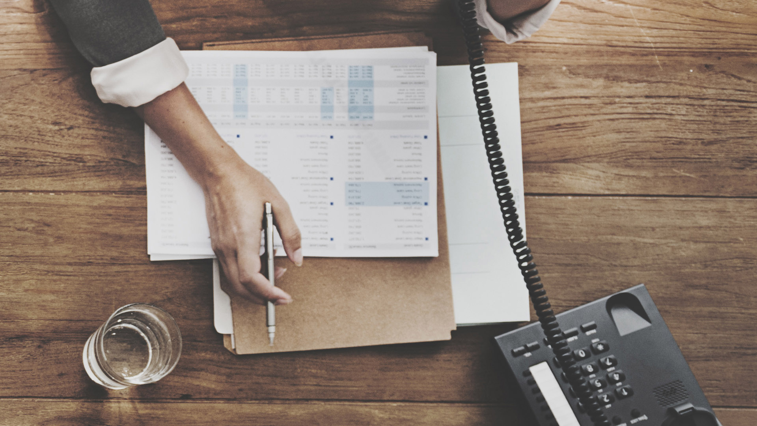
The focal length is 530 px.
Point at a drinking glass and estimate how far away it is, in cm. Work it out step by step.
Location: (132, 347)
Opposite edges: (86, 370), (177, 326)
Size in the image = sqrt((177 - 86)^2 + (370 - 326)^2) = 101 px
Actual size ≈ 10.0 cm
Depth = focal length * actual size / size in the image = 530 * 10.0 / 101 = 52.5 cm
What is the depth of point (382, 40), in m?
0.541
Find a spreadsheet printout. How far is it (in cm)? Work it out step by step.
Location: (313, 148)
Opposite edges: (145, 152), (436, 148)
Size in the image = sqrt((436 - 145)^2 + (152 - 148)^2) = 291 px
Actual size ≈ 29.3 cm
Depth = focal length * actual size / size in the image = 530 * 29.3 / 291 = 53.4 cm
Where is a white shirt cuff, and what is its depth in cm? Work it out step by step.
Location: (141, 75)
Opposite edges: (97, 91), (184, 60)
Size in the image = sqrt((184 - 97)^2 + (91 - 60)^2) = 92 px
Actual size ≈ 8.7 cm
Depth = focal length * actual size / size in the image = 530 * 8.7 / 92 = 50.1 cm
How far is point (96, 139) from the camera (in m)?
0.539
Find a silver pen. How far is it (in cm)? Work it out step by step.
Location: (269, 269)
Opposite edges: (267, 202), (272, 345)
Size in the image = sqrt((272 - 267)^2 + (345 - 202)^2) = 143 px
Actual size ≈ 13.9 cm
Depth = focal length * actual size / size in the image = 530 * 13.9 / 143 = 51.5 cm
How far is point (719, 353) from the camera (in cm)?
54.3
